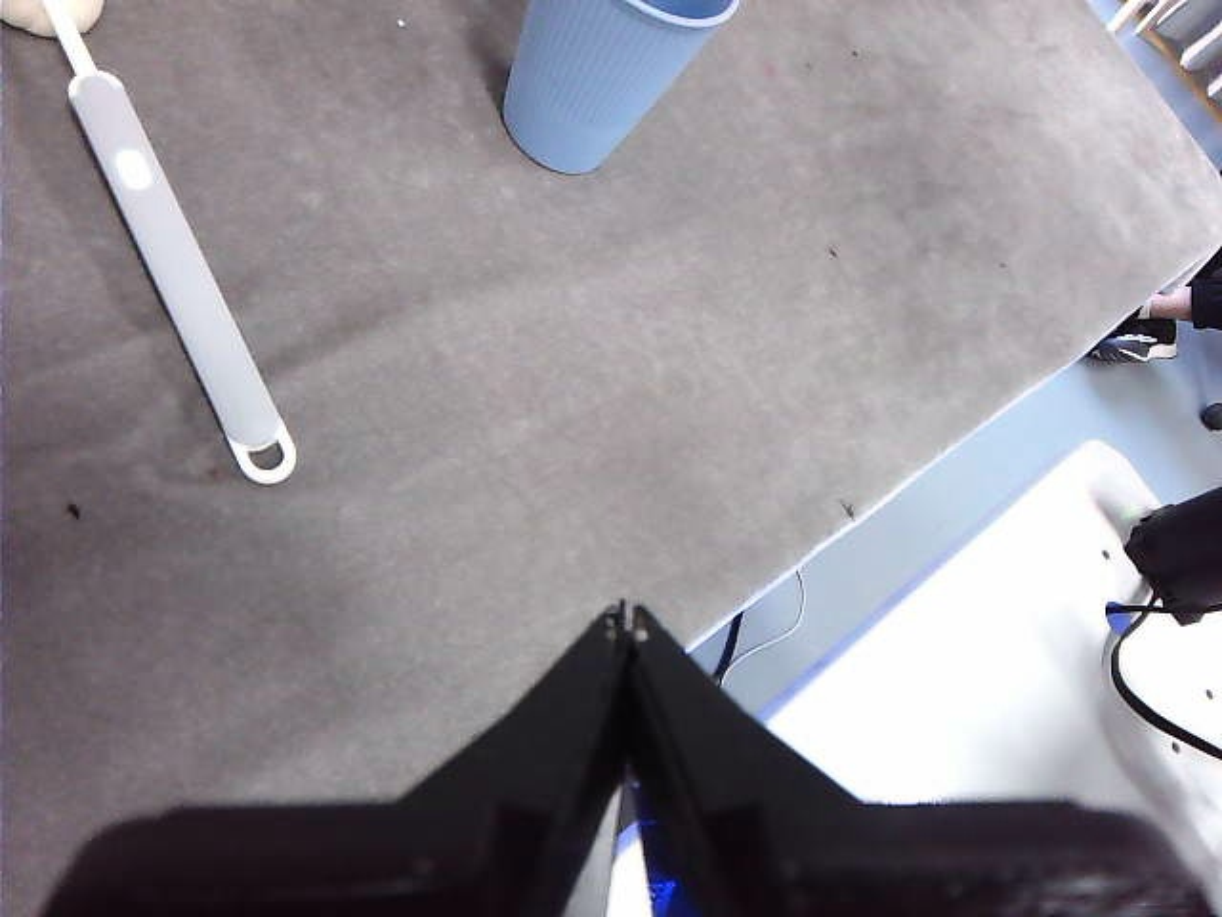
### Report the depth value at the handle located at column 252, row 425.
11.9 inches.

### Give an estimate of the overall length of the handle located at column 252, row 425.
6.6 inches.

